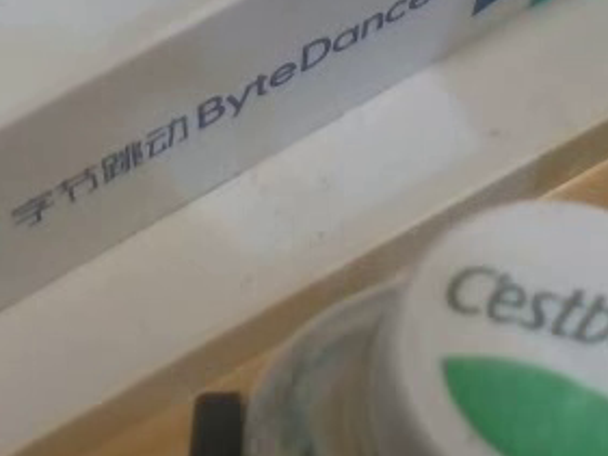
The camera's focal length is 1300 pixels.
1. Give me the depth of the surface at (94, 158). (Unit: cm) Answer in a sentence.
Relative to the camera, the surface at (94, 158) sits at a depth of 31.0 cm.
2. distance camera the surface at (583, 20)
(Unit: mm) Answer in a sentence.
The surface at (583, 20) is at a depth of 400 mm.
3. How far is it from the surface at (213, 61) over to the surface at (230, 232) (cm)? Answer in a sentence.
The surface at (213, 61) and the surface at (230, 232) sit about 6.2 cm from each other.
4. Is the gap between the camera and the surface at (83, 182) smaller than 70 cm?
Yep
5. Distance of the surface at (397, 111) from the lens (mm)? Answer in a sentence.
From the viewpoint of this photo, the surface at (397, 111) is 381 mm away.
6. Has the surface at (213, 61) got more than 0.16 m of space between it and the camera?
Yep
